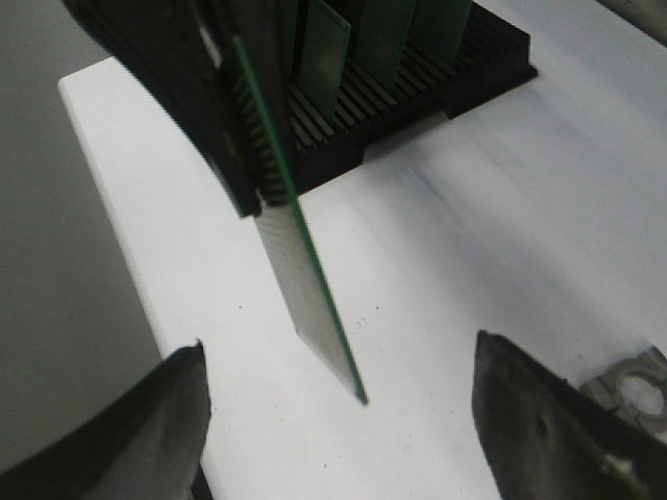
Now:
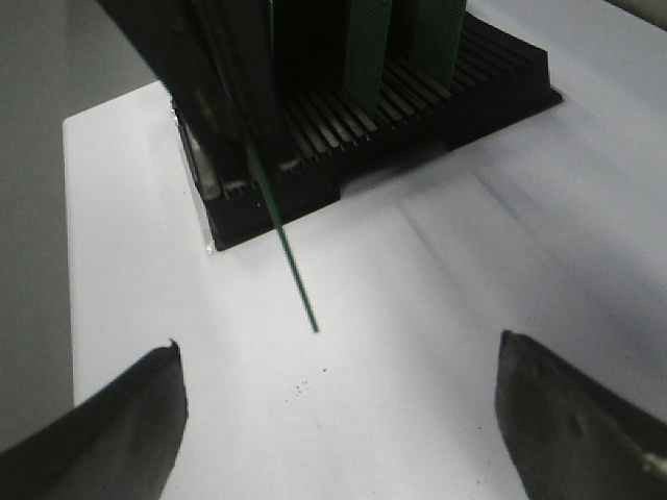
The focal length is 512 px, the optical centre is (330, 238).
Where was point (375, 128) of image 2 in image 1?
[394, 102]
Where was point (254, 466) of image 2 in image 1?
[334, 383]
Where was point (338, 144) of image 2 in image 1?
[363, 117]
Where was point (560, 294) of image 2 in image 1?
[549, 239]
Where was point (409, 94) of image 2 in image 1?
[418, 70]
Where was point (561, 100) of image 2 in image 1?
[536, 74]
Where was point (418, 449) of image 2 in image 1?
[458, 360]
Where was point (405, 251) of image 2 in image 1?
[425, 208]
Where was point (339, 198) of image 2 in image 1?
[361, 162]
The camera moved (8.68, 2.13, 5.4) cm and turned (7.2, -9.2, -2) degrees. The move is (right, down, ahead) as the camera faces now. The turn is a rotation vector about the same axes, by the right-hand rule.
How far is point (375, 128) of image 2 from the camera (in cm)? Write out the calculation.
Same point in image 1: (394, 102)
Lens distortion: small
With the camera's turn undone = (394, 102) rotated by (-7.2, 9.2, 2) degrees = (481, 169)
Parallax in x = 481 - 375 = 106 px
Pixels from centre = 481 - 330 = 151 px
Depth = (focal length * move right - pixels from centre * move ahead) / parallax = (512 * 8.68 - 151 * 5.4) / 106 = (4444.16 - 815.4) / 106 = 3628.76 / 106 = 34.2 cm
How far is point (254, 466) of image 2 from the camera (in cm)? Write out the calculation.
Same point in image 1: (334, 383)
Lens distortion: small
With the camera's turn undone = (334, 383) rotated by (-7.2, 9.2, 2) degrees = (413, 460)
Parallax in x = 413 - 254 = 159 px
Pixels from centre = 413 - 330 = 83 px
Depth = (focal length * move right - pixels from centre * move ahead) / parallax = (512 * 8.68 - 83 * 5.4) / 159 = (4444.16 - 448.2) / 159 = 3995.96 / 159 = 25.1 cm
